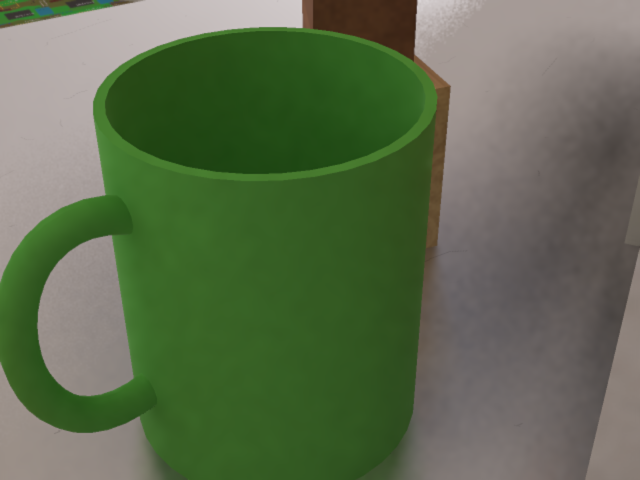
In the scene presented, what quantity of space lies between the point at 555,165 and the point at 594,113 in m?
0.058

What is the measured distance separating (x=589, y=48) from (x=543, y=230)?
19.0 centimetres

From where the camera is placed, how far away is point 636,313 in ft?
0.712

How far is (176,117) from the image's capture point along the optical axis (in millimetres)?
279

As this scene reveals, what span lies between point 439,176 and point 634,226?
81mm

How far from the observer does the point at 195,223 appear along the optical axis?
21.6cm

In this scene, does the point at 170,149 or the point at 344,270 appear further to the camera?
the point at 170,149

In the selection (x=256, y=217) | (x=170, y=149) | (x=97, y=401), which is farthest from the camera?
(x=170, y=149)

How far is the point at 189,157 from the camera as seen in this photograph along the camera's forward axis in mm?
290

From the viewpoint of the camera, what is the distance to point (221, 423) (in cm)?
25.2

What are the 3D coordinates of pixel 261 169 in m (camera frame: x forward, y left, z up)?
(0.303, 0.019, 0.023)

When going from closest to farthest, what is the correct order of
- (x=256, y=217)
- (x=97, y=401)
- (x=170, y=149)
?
(x=256, y=217)
(x=97, y=401)
(x=170, y=149)

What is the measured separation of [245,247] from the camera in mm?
217

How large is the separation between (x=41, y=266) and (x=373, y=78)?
109 millimetres

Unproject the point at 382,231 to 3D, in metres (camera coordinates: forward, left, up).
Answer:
(0.228, -0.015, 0.002)

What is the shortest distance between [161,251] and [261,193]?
0.033 metres

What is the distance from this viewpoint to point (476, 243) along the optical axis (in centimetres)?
37.0

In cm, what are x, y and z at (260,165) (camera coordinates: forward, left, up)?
(30.2, 1.9, 2.4)

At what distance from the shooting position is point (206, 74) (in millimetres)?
279

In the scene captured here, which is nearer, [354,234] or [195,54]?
[354,234]

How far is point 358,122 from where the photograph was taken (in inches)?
11.16

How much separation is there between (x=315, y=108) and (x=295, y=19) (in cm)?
28.7
